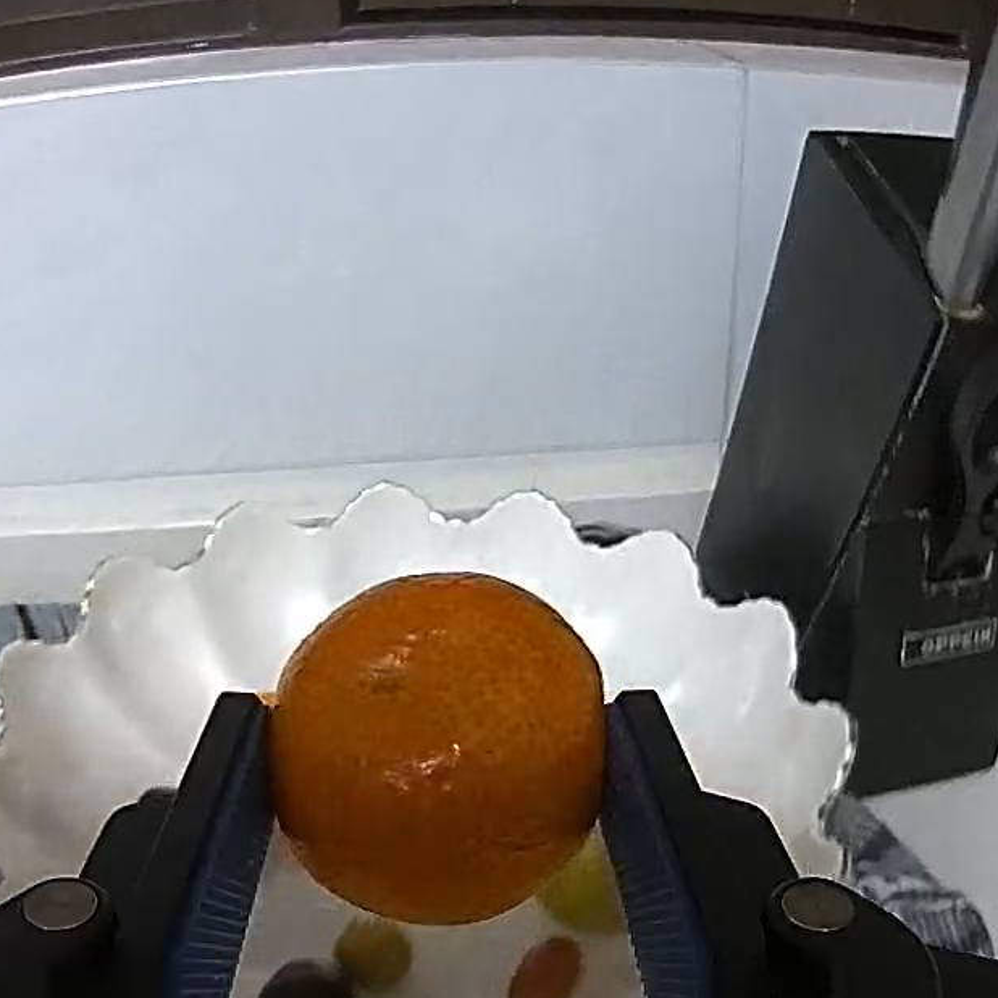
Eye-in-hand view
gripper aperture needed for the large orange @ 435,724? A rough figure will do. About 0.04 m.
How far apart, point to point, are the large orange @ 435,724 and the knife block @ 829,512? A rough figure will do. About 0.25 m.
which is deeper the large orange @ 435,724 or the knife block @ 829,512 The knife block.
